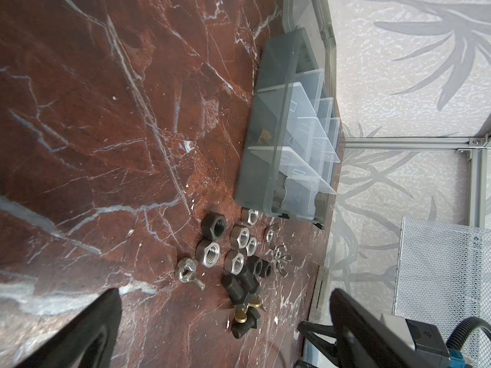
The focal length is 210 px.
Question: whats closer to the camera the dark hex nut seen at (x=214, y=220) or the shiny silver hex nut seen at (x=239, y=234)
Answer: The dark hex nut

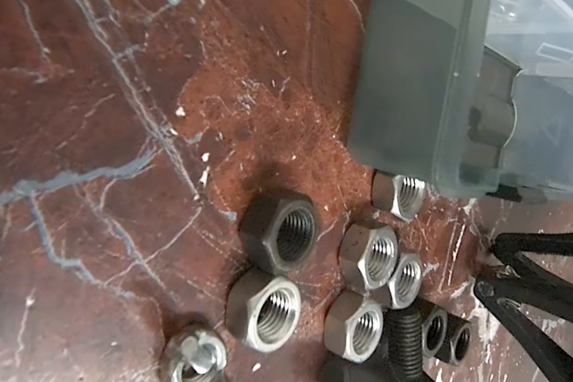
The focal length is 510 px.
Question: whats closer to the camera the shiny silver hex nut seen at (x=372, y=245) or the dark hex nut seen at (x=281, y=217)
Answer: The dark hex nut

